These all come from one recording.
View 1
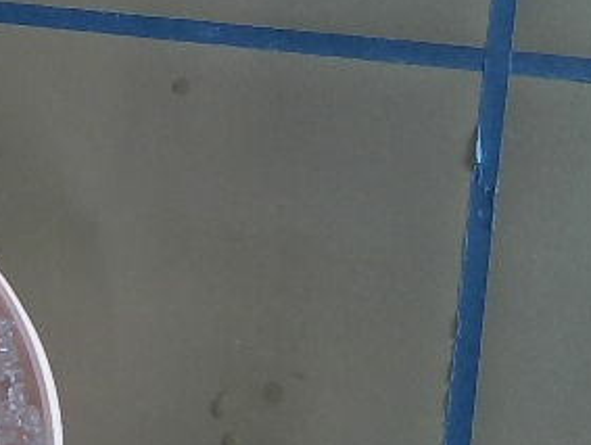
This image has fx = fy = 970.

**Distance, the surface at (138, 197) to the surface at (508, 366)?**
164 mm

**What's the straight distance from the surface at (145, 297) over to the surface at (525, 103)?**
177 mm

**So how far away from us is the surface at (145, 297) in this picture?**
403 mm

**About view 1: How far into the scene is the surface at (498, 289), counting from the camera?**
404 mm

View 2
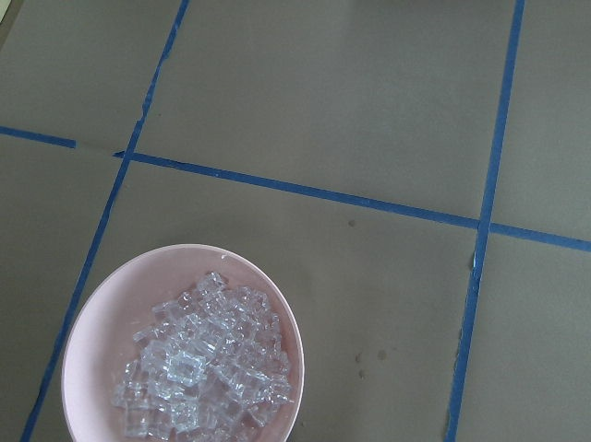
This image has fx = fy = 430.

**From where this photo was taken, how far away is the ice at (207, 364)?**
390 mm

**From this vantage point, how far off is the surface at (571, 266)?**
415 mm

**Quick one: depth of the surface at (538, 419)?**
386 mm

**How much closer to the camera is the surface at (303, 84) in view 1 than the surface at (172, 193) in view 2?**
72 mm

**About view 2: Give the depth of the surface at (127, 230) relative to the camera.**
483 mm

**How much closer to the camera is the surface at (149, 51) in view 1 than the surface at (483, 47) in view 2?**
65 mm

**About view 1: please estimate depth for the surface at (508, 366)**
400 mm

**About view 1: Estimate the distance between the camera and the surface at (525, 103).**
415 mm

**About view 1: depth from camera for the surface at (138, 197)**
409 mm

